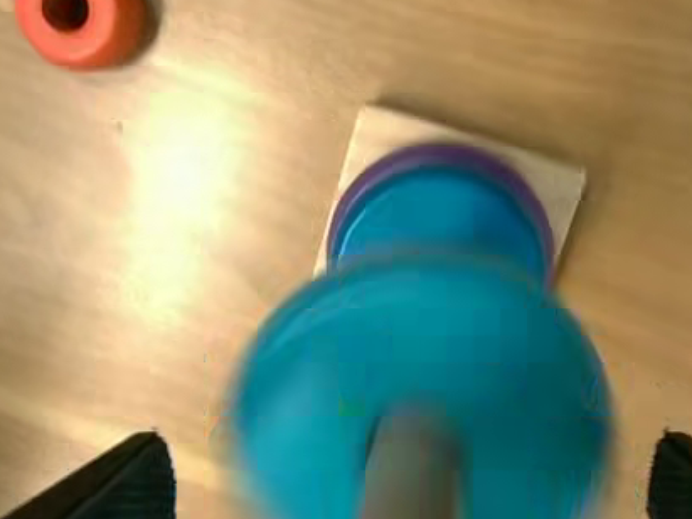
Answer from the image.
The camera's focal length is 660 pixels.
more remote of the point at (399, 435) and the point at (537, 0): The point at (537, 0).
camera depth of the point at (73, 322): 287mm.
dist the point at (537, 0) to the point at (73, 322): 226mm.
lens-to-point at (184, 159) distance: 260mm.
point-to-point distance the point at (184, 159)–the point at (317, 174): 53mm.
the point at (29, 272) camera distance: 283mm.
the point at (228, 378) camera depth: 283mm.
